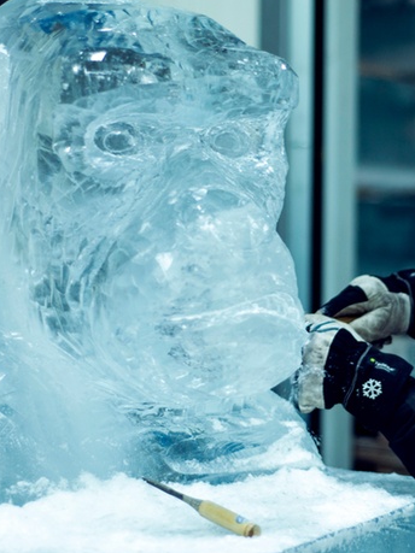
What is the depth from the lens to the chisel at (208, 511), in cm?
130.4
